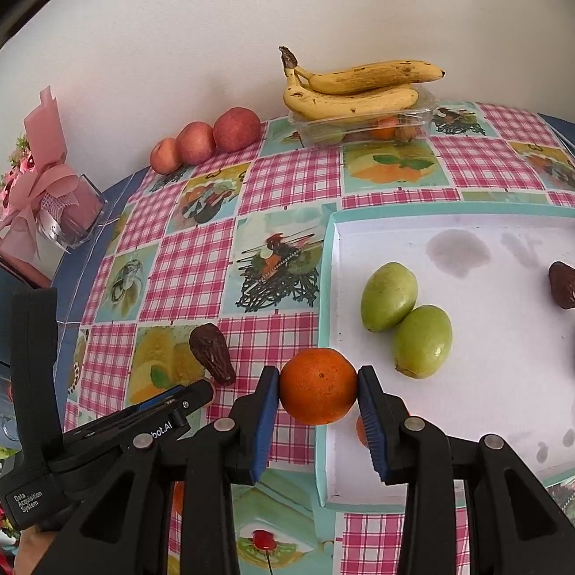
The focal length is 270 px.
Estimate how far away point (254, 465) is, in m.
0.064
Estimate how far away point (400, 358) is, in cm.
16.1
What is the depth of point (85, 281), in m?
0.354
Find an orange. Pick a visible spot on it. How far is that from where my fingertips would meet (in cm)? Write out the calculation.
Where the fingertips would meet: pixel (317, 378), depth ≈ 12.9 cm
Orange: pixel (318, 392), depth ≈ 10.3 cm
Forward = object depth − fingertip depth = 10.3 − 12.9 = -2.6 cm
Right of the fingertips ≈ 0.0 cm
Down from the fingertips ≈ -0.2 cm
Distance = √(forward² + right² + down²) = √((-2.6)² + 0.0² + (-0.2)²) = 2.6 cm
